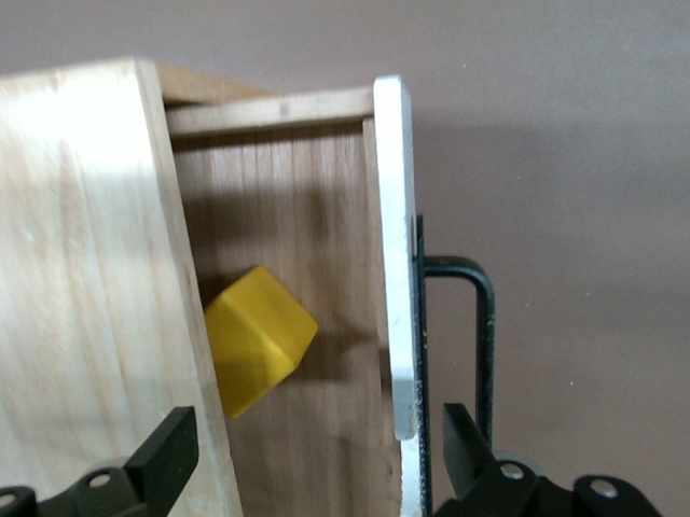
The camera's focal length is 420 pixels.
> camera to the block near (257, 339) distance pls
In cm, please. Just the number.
18.1
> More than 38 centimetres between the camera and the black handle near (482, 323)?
No
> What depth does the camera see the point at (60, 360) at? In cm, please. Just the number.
17.1
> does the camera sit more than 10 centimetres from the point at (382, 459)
Yes
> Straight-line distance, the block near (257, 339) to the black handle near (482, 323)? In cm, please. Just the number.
9.8
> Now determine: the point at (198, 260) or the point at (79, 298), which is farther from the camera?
point at (198, 260)
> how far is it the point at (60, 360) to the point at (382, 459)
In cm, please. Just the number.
16.3
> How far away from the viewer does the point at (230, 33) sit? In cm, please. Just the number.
33.0
